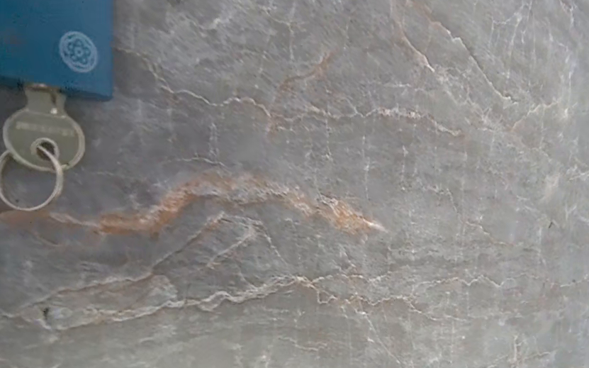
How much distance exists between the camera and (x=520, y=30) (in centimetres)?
28.0

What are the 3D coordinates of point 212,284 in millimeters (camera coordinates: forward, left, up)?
(176, 30, -36)

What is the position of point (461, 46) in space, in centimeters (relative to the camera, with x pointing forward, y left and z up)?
(25.2, -8.7, 6.4)

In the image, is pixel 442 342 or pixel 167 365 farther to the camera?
pixel 442 342

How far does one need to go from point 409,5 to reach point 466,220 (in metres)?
0.104

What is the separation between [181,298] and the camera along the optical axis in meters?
0.170

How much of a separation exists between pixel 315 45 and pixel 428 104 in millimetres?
68

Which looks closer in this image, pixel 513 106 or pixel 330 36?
pixel 330 36

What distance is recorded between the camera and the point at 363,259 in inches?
8.40

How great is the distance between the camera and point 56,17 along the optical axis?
0.144 m

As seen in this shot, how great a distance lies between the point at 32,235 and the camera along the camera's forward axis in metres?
0.149

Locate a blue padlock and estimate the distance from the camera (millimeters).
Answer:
[34, 10], 141 millimeters

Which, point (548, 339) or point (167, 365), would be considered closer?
point (167, 365)

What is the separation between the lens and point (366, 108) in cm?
21.7

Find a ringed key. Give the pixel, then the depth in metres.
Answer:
(45, 135), 0.147 metres

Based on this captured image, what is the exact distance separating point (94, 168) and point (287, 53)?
0.084 metres

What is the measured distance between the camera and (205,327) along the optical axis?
0.569 feet

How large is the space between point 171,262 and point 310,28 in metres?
0.103

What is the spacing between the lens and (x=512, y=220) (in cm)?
27.3

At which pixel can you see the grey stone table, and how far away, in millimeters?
(452, 174), 247 millimeters
